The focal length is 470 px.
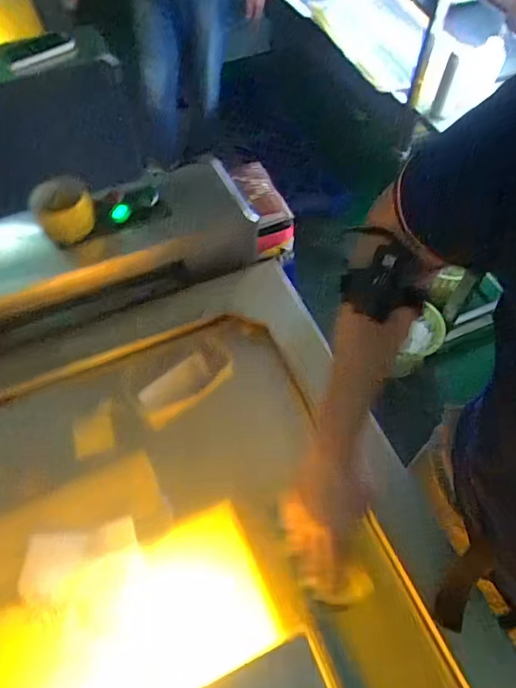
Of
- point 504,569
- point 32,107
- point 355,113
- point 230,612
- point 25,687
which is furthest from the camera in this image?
point 355,113

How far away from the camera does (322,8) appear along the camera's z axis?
64.81 inches

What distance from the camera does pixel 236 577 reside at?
71.5cm

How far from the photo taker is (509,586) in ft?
1.64

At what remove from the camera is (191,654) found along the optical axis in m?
0.64

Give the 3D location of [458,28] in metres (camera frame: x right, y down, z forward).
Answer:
(0.508, -0.798, 1.177)

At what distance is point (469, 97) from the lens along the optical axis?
4.245ft

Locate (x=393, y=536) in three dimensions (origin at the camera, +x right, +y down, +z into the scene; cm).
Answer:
(15.1, 21.5, 52.0)

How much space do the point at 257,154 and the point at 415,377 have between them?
65.18 inches

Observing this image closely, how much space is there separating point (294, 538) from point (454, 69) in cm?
125.8

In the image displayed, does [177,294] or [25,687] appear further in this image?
[177,294]

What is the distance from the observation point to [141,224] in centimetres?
72.5

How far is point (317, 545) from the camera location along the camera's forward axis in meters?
0.52

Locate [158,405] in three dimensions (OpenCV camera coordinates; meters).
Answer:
(-0.173, 0.108, 0.811)

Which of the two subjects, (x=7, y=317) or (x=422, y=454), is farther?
(x=7, y=317)

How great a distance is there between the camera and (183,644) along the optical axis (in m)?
0.65

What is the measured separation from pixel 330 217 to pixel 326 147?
0.797ft

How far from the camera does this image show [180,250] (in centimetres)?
75.3

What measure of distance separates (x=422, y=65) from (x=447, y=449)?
1182 millimetres

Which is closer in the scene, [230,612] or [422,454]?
[422,454]

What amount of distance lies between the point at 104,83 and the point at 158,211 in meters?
0.58

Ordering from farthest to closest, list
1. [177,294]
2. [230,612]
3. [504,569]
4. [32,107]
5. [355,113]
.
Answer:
[355,113] > [32,107] > [177,294] > [230,612] > [504,569]

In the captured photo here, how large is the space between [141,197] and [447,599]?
2.249 ft
